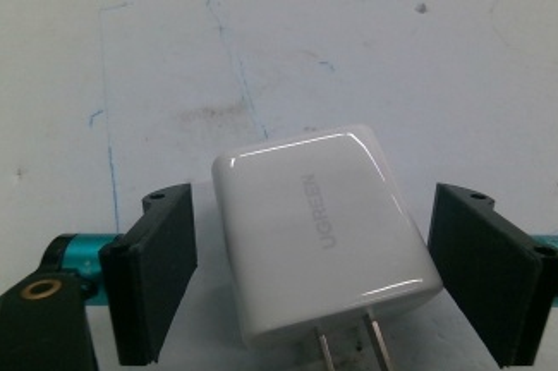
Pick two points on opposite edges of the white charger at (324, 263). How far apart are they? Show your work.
Real span: about 4.5 cm
Opposite edges: (234, 281), (424, 244)
Span in pixels = sqrt((424 - 234)^2 + (281 - 244)^2) = 194 px
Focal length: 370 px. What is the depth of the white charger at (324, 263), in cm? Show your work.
Depth = focal length * real span / span in pixels = 370 * 4.5 / 194 = 8.6 cm
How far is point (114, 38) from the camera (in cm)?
16.9
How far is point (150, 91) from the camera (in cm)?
15.1
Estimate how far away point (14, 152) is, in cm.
13.9
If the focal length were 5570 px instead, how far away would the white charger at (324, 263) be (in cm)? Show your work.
Depth = focal length * real span / span in pixels = 5570 * 4.5 / 194 = 129.2 cm
